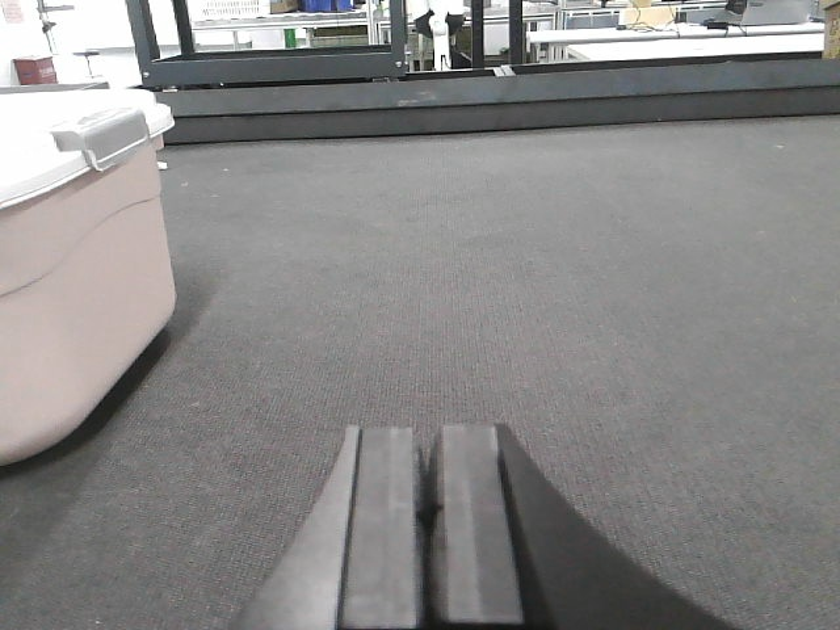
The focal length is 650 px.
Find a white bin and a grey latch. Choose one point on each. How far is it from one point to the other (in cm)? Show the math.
White bin: at (85, 269), depth ≈ 33.5 cm
Grey latch: at (106, 137), depth ≈ 33.7 cm
Offset across the image ≈ 6.9 cm
Depth offset = 33.7 - 33.5 = 0.2 cm
Total distance = sqrt(offset across the image^2 + depth offset^2) = sqrt(6.9^2 + 0.2^2) = 6.9 cm
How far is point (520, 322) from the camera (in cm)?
43.9
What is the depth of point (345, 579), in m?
0.076
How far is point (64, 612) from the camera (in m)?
0.261
